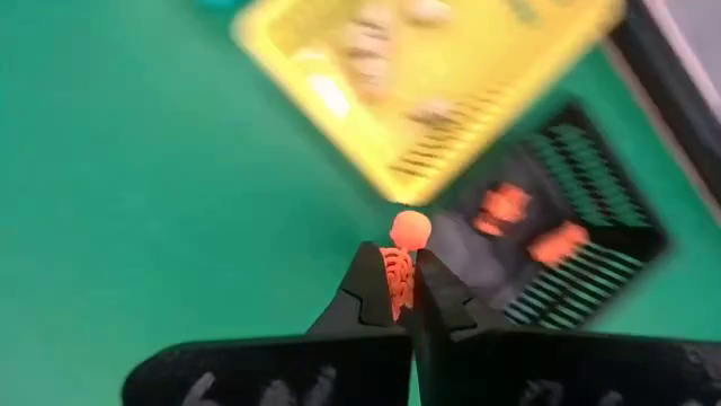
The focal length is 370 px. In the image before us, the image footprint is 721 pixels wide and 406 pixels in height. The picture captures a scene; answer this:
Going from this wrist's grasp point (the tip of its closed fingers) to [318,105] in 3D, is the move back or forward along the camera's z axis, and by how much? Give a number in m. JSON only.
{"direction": "forward", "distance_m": 0.072}

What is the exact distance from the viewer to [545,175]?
240 mm

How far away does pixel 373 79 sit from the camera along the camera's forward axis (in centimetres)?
22.1

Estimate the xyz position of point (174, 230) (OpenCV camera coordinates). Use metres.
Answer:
(-0.117, 0.016, 0.224)

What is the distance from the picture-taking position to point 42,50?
210 mm

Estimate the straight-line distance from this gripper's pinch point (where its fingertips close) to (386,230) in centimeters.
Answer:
13.0

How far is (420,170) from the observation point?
18.9 centimetres

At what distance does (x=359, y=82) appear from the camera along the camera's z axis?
0.725ft

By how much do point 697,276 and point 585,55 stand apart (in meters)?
0.182

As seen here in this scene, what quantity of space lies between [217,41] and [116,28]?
0.192ft

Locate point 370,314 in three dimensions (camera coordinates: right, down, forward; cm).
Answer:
(0.1, 2.0, 6.7)

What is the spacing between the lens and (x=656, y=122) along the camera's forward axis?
25.2 cm

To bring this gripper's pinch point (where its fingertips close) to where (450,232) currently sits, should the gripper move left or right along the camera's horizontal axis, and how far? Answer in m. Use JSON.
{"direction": "right", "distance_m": 0.046}

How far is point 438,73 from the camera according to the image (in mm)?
227

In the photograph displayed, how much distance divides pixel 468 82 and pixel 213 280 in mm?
200

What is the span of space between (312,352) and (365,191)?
20.1cm

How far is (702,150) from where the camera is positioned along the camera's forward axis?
0.253m

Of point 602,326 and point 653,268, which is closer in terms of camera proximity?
point 653,268

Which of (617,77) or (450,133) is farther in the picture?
(617,77)

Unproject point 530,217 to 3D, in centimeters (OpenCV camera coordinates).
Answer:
(11.1, 0.8, 24.2)

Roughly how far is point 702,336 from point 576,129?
0.203m

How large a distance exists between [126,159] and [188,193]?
41 mm

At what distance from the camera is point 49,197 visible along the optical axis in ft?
0.706

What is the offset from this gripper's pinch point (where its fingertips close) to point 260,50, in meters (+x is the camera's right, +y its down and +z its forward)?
(-0.059, -0.092, 0.063)
